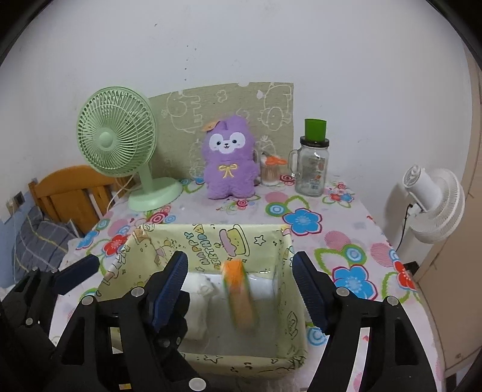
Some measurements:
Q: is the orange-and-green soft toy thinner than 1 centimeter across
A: no
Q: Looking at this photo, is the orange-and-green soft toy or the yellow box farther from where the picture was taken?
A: yellow box
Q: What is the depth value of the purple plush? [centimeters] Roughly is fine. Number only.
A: 43
